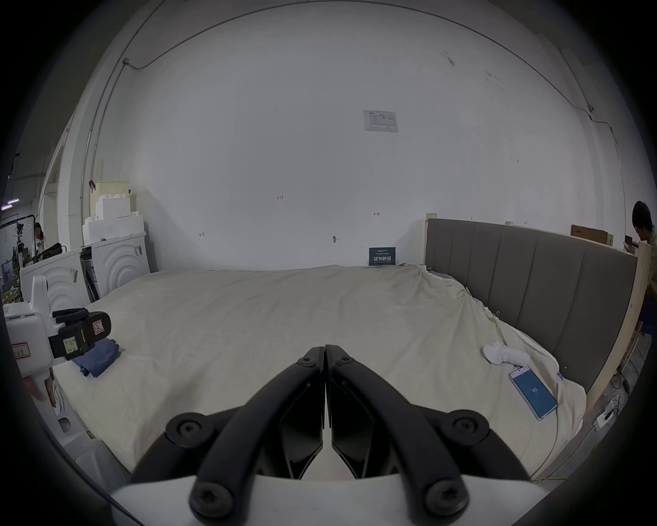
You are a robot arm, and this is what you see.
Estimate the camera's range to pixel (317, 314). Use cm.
Around 62.8 centimeters.

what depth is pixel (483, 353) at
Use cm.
34.7 centimeters from the camera.

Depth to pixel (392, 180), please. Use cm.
Approximately 112.2 centimeters.

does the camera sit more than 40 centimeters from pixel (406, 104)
yes

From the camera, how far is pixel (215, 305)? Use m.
The camera is 0.675 meters from pixel (215, 305).

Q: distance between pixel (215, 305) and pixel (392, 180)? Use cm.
roughly 118.5 centimeters

